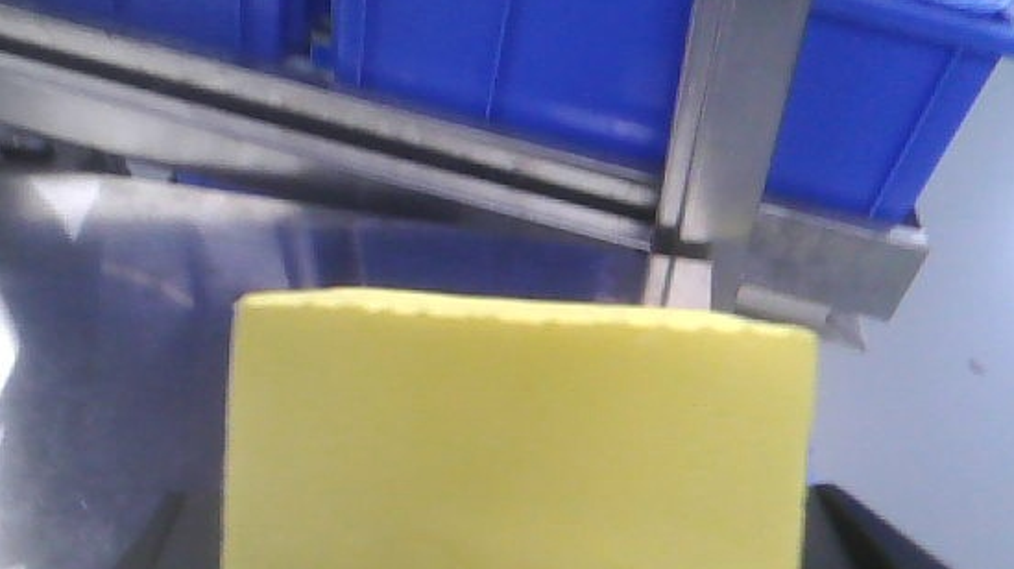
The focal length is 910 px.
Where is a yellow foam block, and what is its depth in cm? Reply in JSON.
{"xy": [519, 527], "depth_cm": 8.4}
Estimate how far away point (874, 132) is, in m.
0.633
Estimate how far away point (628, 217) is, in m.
0.656
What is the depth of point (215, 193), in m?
0.652
